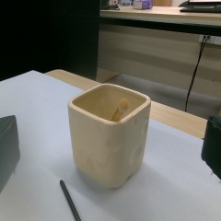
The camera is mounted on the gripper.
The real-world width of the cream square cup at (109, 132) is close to 9.9 cm.
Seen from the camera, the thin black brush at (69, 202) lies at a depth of 24.7 cm.
